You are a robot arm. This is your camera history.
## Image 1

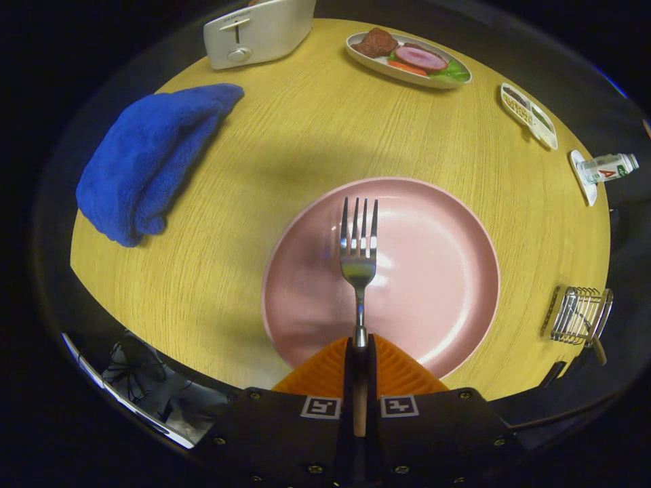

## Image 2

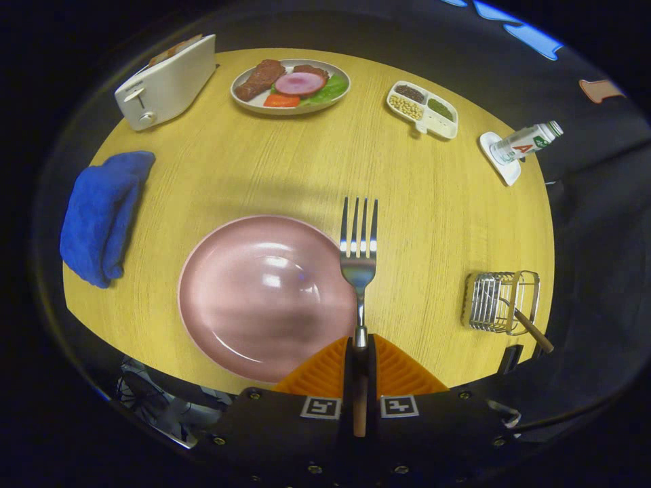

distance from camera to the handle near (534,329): 184 mm
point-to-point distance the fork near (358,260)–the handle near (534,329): 297 mm
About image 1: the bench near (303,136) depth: 206 mm
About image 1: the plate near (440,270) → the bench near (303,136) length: 206 mm
